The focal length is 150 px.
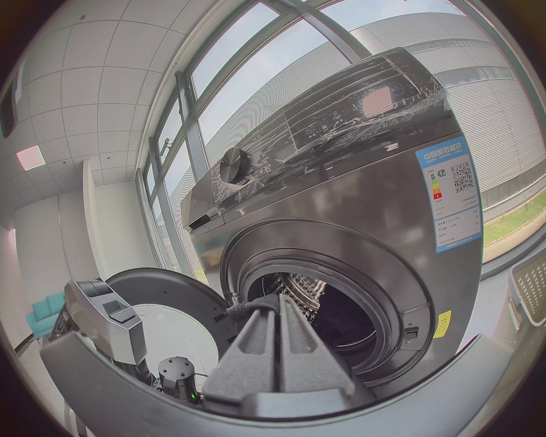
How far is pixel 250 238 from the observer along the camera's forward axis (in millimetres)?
267

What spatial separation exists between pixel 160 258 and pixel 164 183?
5.424ft

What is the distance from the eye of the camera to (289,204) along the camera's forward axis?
0.195 m

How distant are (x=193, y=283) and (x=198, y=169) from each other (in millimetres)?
1264

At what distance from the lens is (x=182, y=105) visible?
1.271 m

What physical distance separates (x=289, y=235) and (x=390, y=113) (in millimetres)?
197

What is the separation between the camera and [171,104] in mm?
1626

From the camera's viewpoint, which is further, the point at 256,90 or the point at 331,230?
the point at 256,90

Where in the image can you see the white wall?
(113, 227)

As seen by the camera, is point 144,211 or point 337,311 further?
point 144,211

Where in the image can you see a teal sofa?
(42,312)

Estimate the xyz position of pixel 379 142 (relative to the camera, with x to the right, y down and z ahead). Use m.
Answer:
(0.106, -0.076, 0.119)

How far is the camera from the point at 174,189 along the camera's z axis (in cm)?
200.1

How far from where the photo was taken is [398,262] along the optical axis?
13.5 cm

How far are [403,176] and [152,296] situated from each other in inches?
19.33

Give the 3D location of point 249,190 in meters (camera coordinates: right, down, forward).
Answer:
(-0.037, -0.042, 0.223)

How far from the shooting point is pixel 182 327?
270 mm

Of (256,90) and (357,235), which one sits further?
(256,90)

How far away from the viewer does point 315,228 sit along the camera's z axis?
189 millimetres
